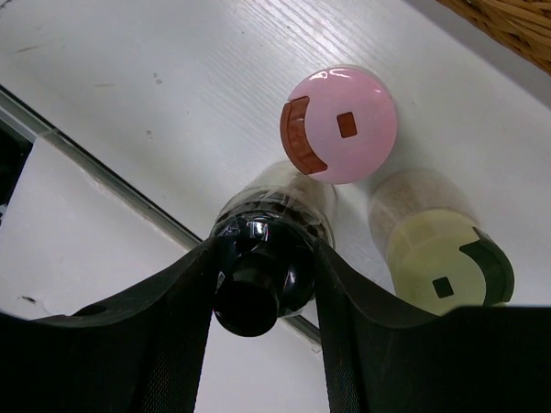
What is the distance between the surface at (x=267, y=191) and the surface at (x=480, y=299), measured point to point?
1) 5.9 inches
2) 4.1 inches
2
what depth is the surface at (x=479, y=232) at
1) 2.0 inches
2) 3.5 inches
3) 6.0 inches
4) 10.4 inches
3
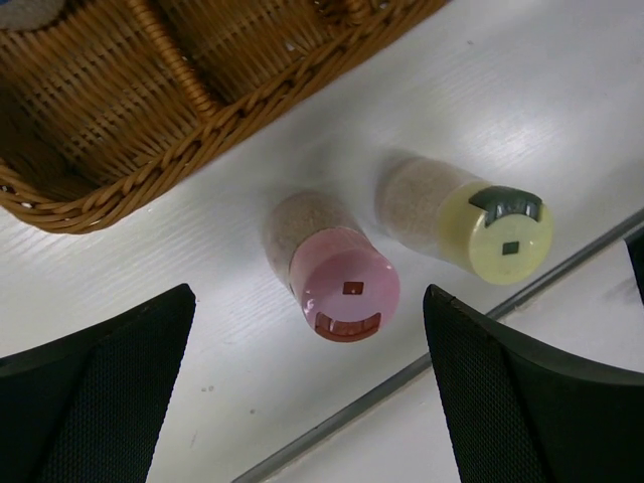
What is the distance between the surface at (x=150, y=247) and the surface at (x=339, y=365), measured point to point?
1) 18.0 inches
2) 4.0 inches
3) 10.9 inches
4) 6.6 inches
4
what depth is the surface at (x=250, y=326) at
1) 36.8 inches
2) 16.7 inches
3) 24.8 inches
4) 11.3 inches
4
